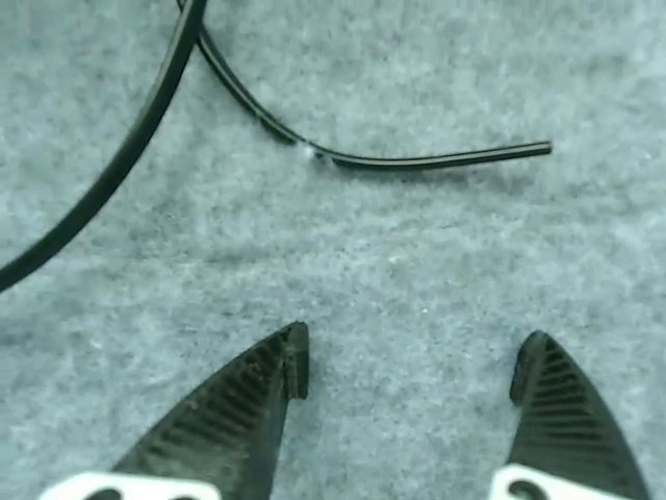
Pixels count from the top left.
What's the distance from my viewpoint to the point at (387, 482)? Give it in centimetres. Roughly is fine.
12
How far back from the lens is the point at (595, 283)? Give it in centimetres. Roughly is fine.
12
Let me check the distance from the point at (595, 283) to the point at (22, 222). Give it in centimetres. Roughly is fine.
15
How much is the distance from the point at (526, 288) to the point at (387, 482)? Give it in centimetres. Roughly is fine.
6
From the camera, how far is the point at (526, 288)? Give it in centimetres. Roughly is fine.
12
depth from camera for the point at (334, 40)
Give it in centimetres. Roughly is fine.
12
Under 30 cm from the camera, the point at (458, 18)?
Yes
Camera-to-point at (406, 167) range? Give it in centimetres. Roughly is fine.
12
